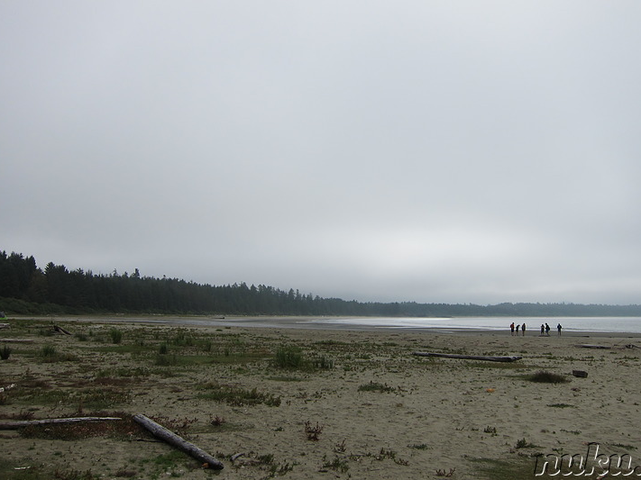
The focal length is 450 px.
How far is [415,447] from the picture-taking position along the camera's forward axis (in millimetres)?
9621

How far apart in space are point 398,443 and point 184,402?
6.69m

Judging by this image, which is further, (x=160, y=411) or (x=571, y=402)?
(x=571, y=402)

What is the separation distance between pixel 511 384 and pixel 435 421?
7428 mm

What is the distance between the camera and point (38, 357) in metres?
22.3

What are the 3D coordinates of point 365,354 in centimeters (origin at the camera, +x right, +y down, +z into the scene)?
(287, 729, 2812)

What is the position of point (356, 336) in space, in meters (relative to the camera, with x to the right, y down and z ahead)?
(4.09, 10.93, 50.03)

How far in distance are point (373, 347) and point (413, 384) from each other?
54.5 ft

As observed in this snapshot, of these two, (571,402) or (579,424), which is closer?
(579,424)

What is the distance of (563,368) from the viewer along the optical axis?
74.2 ft

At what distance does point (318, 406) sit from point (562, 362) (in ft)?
62.1

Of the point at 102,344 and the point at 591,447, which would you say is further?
the point at 102,344

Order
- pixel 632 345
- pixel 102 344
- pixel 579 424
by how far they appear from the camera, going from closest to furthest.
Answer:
1. pixel 579 424
2. pixel 102 344
3. pixel 632 345

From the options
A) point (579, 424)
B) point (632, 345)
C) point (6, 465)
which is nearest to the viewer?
point (6, 465)

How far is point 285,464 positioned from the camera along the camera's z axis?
8.45 meters

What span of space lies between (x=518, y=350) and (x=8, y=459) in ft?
108

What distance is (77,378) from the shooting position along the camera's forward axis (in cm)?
1654

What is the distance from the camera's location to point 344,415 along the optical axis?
12.4 metres

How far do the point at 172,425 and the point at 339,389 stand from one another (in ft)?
22.7

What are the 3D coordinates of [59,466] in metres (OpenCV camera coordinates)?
(-4.61, 4.02, 8.03)

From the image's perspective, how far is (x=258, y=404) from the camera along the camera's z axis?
524 inches

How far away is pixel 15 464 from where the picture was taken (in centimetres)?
812

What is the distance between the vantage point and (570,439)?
10.3 metres
